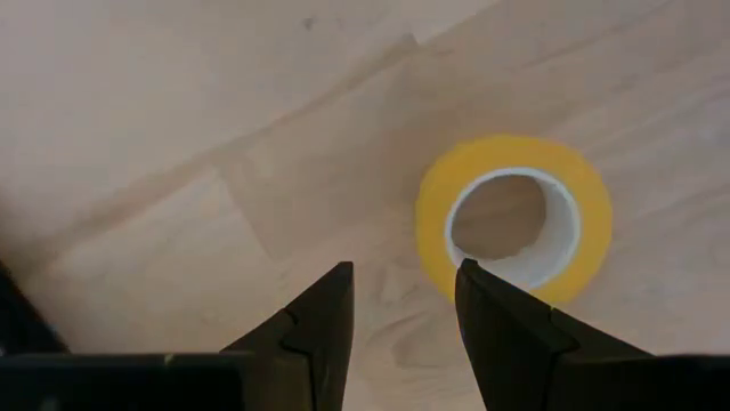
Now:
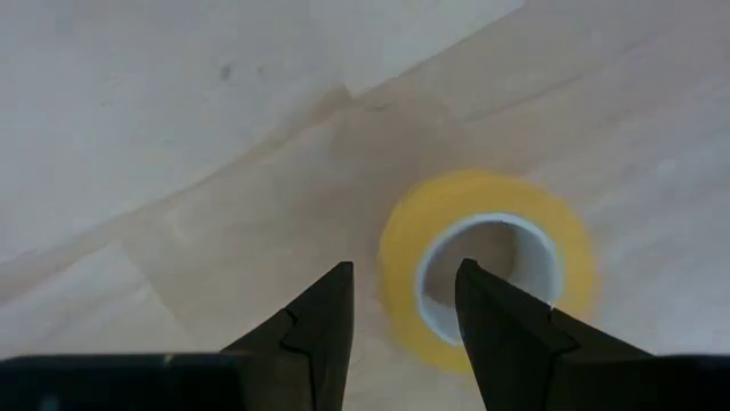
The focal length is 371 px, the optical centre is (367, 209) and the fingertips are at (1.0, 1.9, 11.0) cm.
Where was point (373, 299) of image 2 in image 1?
[411, 235]
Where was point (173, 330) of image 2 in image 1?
[258, 253]
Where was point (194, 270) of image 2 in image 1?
[277, 199]
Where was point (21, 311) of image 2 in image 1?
[140, 226]
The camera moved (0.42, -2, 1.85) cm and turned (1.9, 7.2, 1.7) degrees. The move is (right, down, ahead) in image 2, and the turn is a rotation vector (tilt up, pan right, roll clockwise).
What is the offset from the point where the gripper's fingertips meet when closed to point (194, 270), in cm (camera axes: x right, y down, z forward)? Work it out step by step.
Same point in image 1: (277, 199)
Lens distortion: small
With the camera's turn undone = (277, 199) rotated by (-1.9, -7.2, -1.7) degrees = (226, 215)
Shift in y = 215 - 270 = -55 px
Pixels from centre = 215 - 209 = 6 px
Depth = (focal length * move down - pixels from centre * move ahead) / shift = (371 * (-2) - 6 * 1.85) / (-55) = (-742 - 11.1) / (-55) = -753.1 / (-55) = 13.7 cm
Right of the camera = (x - centre x) * depth / focal length = (194 - 367) * 13.7 / 371 = -6.4 cm
Down from the camera = (y - centre y) * depth / focal length = (270 - 209) * 13.7 / 371 = 2.3 cm
Offset = (right, down, depth) - fingertips = (-6.4, 2.3, 13.7) - (1.0, 1.9, 11.0) = (-7.4, 0.4, 2.7) cm
Between the fingers? no
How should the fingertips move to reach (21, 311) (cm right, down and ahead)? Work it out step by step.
Same point in image 1: (140, 226)
Lens distortion: small
With the camera's turn undone = (140, 226) rotated by (-1.9, -7.2, -1.7) degrees = (70, 249)
Shift in y = 249 - 311 = -62 px
Pixels from centre = 249 - 209 = 40 px
Depth = (focal length * move down - pixels from centre * move ahead) / shift = (371 * (-2) - 40 * 1.85) / (-62) = (-742 - 74) / (-62) = -816 / (-62) = 13.2 cm
Right of the camera: about -12.5 cm
Down from the camera: about 3.7 cm
Offset = (right, down, depth) - fingertips = (-12.5, 3.7, 13.2) - (1.0, 1.9, 11.0) = (-13.5, 1.8, 2.2) cm
Between the fingers? no
